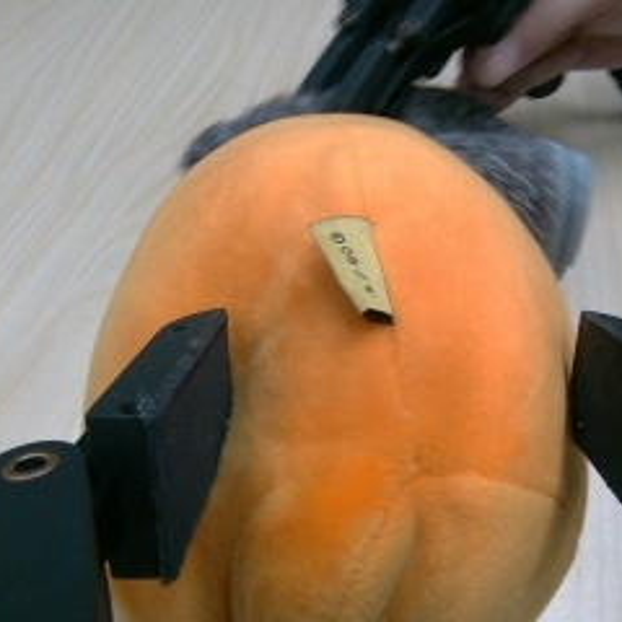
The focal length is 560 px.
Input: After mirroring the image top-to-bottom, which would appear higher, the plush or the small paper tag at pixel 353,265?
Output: The plush.
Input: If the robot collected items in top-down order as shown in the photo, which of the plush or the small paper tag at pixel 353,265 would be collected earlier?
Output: The small paper tag.
